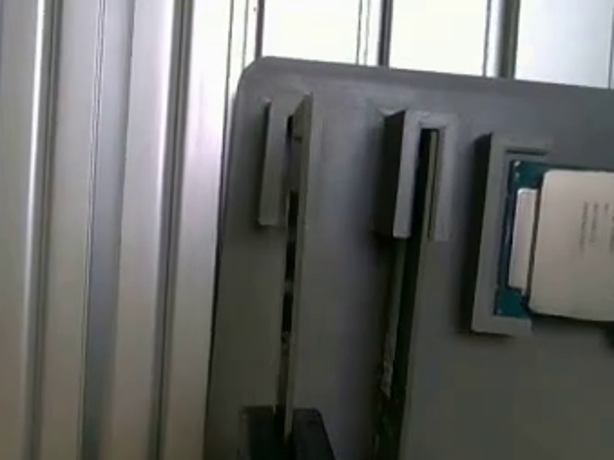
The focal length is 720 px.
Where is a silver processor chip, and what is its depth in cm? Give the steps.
Position in the image: (604, 223)
Edge pixels: (592, 320), (608, 172)
Span in pixels = √((608 - 592)² + (320 - 172)²) = 149 px
True span ≈ 4.2 cm
Distance from the camera = focal length × true span / span in pixels = 720 × 4.2 / 149 = 20.3 cm
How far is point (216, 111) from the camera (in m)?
0.220
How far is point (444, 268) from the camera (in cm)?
21.4
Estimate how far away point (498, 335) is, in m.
0.215
